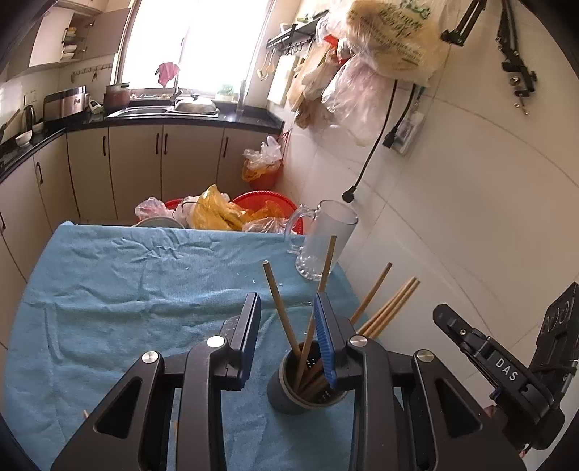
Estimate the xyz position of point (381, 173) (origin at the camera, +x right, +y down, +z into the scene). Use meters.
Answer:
(0.249, -0.180, 0.533)

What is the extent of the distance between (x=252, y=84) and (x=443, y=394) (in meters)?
1.850

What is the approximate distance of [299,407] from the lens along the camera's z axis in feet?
0.644

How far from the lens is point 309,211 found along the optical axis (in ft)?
1.340

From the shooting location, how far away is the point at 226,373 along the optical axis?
6.7 centimetres

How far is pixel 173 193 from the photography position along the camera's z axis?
1.287 m

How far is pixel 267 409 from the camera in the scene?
0.239 metres

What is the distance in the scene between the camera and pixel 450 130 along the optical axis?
328 millimetres

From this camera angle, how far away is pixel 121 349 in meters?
0.226

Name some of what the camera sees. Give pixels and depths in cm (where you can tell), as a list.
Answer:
- dark grey holder cup [290,395]: 19.1 cm
- tiled wall [452,217]: 34.9 cm
- clear glass mug [322,239]
- blue cloth [127,290]: 30.1 cm

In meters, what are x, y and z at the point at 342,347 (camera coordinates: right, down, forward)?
(0.021, 0.041, 0.078)

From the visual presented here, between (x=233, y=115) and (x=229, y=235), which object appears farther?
(x=233, y=115)

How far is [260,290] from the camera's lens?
15.69 inches

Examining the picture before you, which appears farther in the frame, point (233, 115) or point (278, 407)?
point (233, 115)

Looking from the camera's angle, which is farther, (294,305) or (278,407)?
(294,305)

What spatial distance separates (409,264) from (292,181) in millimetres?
758

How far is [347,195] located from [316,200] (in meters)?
0.238

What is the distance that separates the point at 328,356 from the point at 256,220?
78.1cm
